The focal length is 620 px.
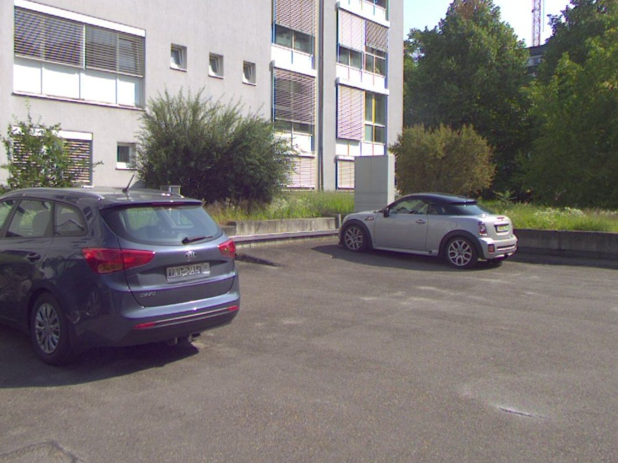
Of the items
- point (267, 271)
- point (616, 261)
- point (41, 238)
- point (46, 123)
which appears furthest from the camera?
point (46, 123)

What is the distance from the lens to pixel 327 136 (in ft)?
83.7

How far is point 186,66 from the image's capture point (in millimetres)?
19061

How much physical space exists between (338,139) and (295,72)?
3.79 m

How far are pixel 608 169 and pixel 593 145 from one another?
1003 mm

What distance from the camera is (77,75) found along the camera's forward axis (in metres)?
15.9

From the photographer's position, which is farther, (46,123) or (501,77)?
(501,77)

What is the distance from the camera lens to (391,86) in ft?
97.6

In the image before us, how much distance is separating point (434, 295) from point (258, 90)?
47.2ft

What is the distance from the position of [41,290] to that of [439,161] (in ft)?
66.4

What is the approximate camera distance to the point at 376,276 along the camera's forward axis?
1071 centimetres

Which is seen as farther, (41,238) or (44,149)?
(44,149)

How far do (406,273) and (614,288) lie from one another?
3.09 m

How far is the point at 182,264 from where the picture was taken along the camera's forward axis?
517 cm

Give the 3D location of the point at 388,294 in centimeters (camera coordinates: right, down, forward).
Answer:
(109, 85, 910)

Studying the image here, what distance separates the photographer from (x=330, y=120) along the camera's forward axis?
25.7 metres

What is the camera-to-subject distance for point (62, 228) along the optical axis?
534 centimetres

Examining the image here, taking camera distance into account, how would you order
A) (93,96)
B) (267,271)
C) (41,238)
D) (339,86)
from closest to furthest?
(41,238) < (267,271) < (93,96) < (339,86)

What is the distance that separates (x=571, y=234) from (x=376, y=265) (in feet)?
14.7

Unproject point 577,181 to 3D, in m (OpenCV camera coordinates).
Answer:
(8.80, -1.64, 21.94)

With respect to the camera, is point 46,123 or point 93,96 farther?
point 93,96

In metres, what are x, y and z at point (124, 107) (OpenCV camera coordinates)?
(-5.26, -3.37, 17.03)

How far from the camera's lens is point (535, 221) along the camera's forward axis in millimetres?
14568
